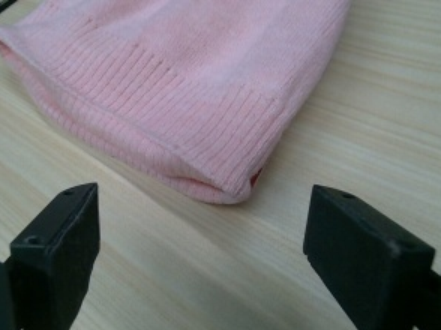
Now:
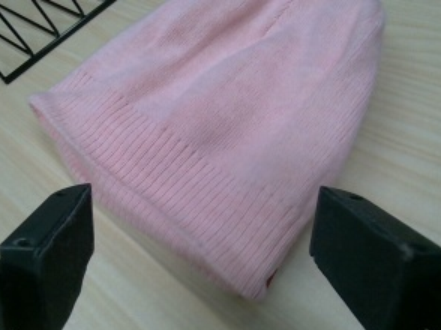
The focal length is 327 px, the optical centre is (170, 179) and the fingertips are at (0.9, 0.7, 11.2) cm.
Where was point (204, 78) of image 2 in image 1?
out of view
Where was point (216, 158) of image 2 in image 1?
[193, 73]
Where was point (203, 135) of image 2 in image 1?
[178, 50]
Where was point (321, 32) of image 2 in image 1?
out of view
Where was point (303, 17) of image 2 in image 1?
out of view
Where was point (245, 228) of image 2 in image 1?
[225, 127]
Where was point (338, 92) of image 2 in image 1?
out of view
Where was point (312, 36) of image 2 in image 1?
out of view
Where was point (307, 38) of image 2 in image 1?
out of view
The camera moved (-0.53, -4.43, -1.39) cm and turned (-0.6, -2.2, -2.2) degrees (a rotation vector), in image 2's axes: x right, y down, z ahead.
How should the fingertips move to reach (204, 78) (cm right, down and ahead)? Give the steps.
Match in image 1: out of view, so can't triangulate
Estimated depth ~ 19.7 cm
Right of the camera = (x - centre x) * depth / focal length = (204 - 170) * 19.7 / 327 = 2.0 cm
Down from the camera = (y - centre y) * depth / focal length = (78 - 179) * 19.7 / 327 = -6.1 cm
From the fingertips = (right, down, depth) - fingertips = (2.0, -6.1, 19.7) - (0.9, 0.7, 11.2) = (1.1, -6.8, 8.5) cm
Between the fingers? no
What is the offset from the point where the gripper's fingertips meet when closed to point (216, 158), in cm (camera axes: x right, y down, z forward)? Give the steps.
Match in image 1: (193, 73)
Lens distortion: small
Corrected for the turn = (193, 73) rotated by (0.6, 2.2, 2.2) degrees = (210, 70)
Parallax in y = 70 - 158 = -88 px
Pixels from centre = 70 - 179 = -109 px
Depth = (focal length * move down - pixels from centre * move ahead) / parallax = (327 * (-4.43) - (-109) * (-1.39)) / (-88) = (-1448.61 - 151.51) / (-88) = -1600.12 / (-88) = 18.2 cm
Right of the camera = (x - centre x) * depth / focal length = (216 - 170) * 18.2 / 327 = 2.6 cm
Down from the camera = (y - centre y) * depth / focal length = (158 - 179) * 18.2 / 327 = -1.2 cm
From the fingertips = (right, down, depth) - fingertips = (2.6, -1.2, 18.2) - (0.9, 0.7, 11.2) = (1.7, -1.9, 7.0) cm
Between the fingers? no
